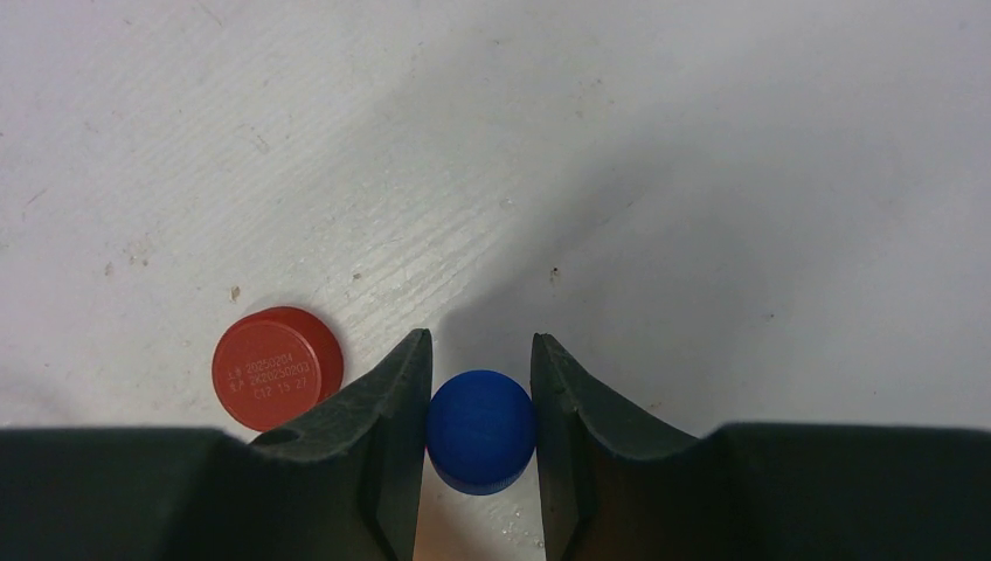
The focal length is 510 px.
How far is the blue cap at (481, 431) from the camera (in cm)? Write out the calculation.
True size ≈ 3.0 cm
Opposite edges: (481, 369), (481, 494)
Apparent size = 494 - 369 = 125 px
Distance from the camera = focal length * true size / apparent size = 510 * 3.0 / 125 = 12.2 cm
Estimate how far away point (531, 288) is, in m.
0.161
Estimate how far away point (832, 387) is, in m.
0.156
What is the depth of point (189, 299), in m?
0.171
